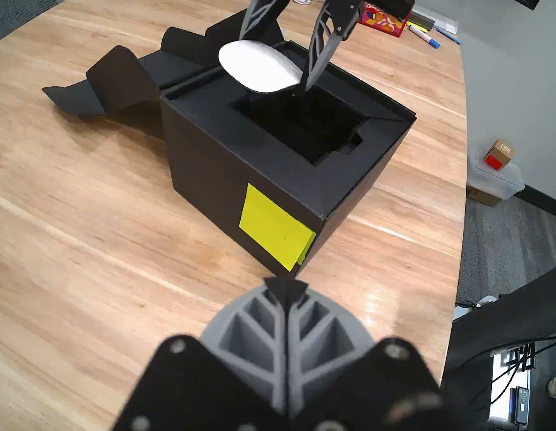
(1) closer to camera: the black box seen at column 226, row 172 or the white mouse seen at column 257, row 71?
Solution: The white mouse.
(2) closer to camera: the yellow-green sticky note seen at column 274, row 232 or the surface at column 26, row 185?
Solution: The yellow-green sticky note seen at column 274, row 232.
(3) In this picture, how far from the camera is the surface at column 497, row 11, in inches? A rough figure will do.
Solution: 41 inches.
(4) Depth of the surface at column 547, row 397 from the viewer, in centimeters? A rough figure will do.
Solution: 108 centimeters.
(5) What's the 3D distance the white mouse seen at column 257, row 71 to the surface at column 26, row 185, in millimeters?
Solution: 380 millimeters.
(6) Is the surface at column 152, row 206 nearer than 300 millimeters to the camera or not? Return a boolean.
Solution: False
